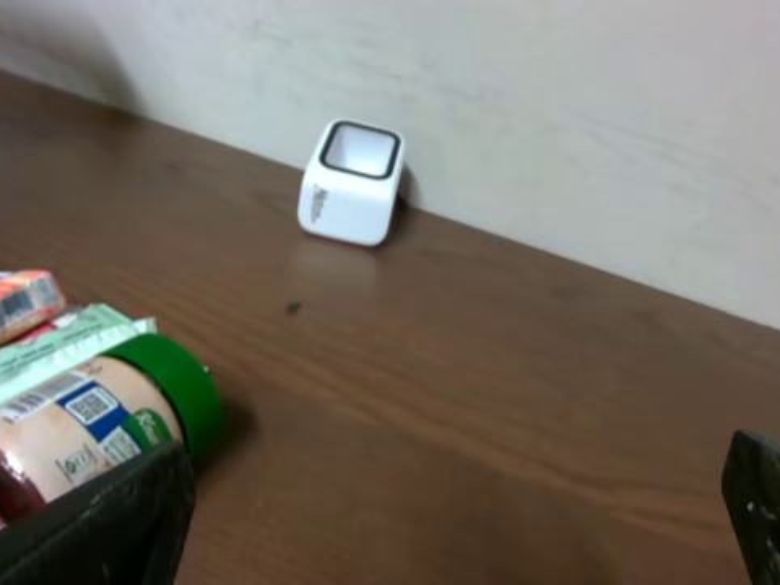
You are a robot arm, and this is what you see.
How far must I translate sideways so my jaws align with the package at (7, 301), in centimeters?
It's 24.9 centimeters left.
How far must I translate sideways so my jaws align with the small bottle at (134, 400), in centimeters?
It's 13.5 centimeters left.
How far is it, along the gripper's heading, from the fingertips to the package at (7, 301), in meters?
0.190 meters.
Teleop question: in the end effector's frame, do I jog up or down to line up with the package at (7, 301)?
Move the gripper down.
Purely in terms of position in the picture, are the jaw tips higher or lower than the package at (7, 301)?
The jaw tips are lower in the picture.
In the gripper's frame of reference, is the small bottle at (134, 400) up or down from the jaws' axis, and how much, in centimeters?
Move the gripper 6.4 centimeters down.
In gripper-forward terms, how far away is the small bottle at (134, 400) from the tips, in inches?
4.4 inches in the pointing direction.
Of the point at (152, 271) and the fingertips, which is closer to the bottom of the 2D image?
The fingertips are nearer the bottom of the 2D image than the point at (152, 271).
